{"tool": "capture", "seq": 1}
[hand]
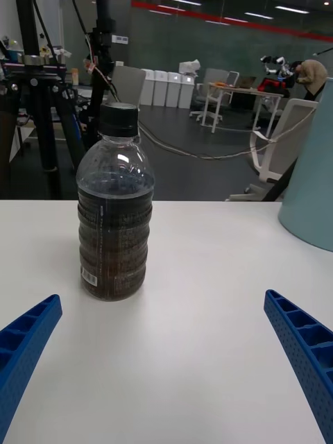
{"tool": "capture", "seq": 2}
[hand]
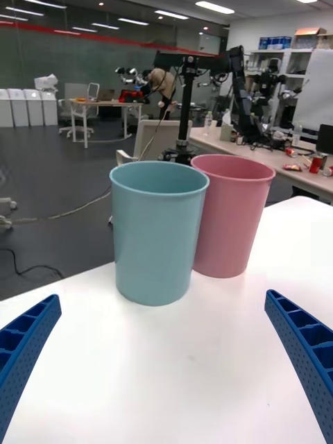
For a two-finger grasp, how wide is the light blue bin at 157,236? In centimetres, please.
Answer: 14.5 centimetres
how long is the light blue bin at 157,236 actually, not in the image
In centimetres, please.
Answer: 26.8 centimetres
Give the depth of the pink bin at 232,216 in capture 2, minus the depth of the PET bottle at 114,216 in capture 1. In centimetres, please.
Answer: 27.5 centimetres
